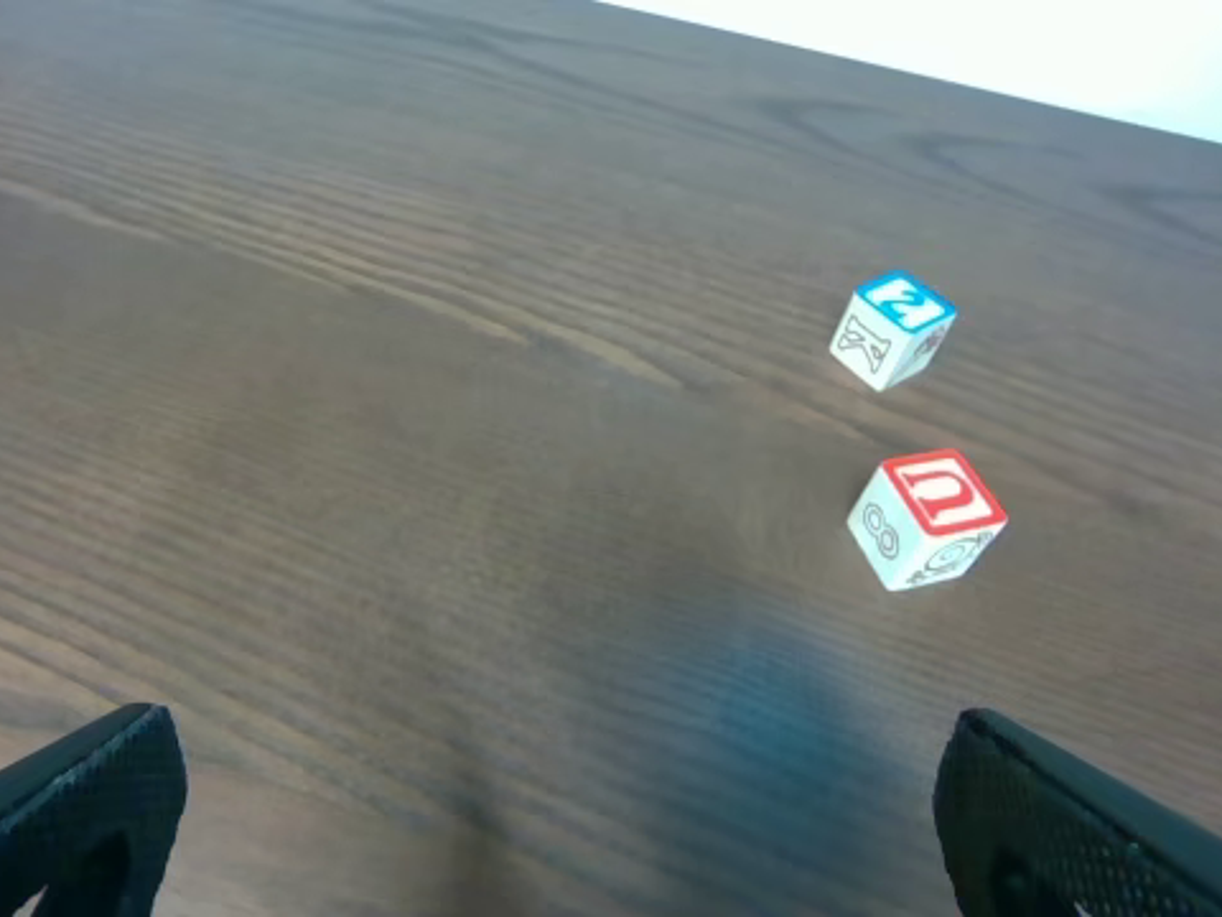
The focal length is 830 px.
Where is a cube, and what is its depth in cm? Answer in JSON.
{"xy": [930, 518], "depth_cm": 24.5}
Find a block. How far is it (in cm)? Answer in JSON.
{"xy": [899, 317], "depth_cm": 30.7}
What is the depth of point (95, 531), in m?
0.250
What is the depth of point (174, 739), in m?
0.095
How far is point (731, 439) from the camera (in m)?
0.300
